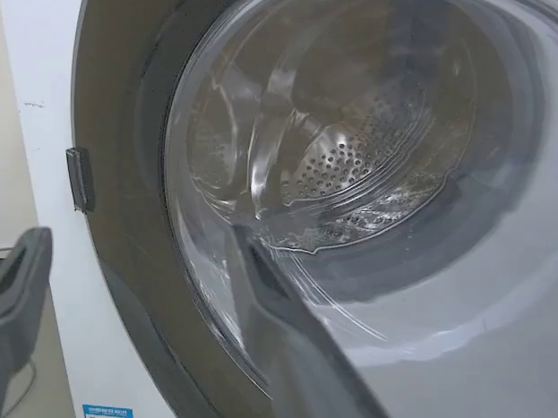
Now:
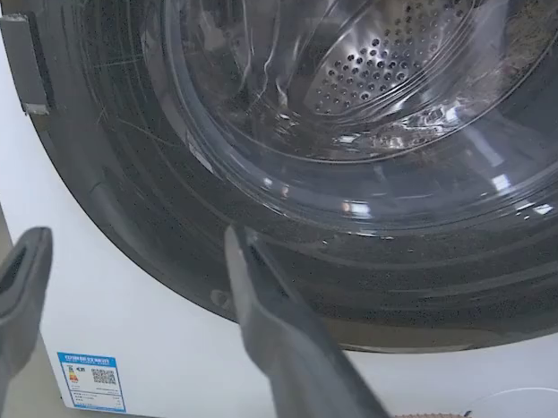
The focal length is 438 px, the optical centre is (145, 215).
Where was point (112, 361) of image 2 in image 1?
[129, 412]
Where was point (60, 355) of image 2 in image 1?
[84, 407]
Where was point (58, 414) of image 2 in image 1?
out of view
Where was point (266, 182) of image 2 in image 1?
hidden
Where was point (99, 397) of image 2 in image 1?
out of view
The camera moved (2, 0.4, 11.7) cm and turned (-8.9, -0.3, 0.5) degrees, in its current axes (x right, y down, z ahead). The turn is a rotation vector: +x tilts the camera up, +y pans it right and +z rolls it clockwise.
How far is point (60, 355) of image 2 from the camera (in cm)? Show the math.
In image 1: (84, 407)
Lens distortion: small
Corrected for the turn = (84, 407) rotated by (8.9, 0.3, -0.5) degrees = (91, 331)
Parallax in x = 91 − 60 = 31 px
Pixels from centre = 91 − 145 = -54 px
Depth = (focal length × move right − pixels from centre × move ahead) / parallax = (438 × 2 − (-54) × 11.7) / 31 = (876 − (-631.8)) / 31 = 1507.8 / 31 = 48.6 cm
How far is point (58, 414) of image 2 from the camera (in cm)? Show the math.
In image 1: out of view, so can't triangulate
Depth ≈ 58.8 cm
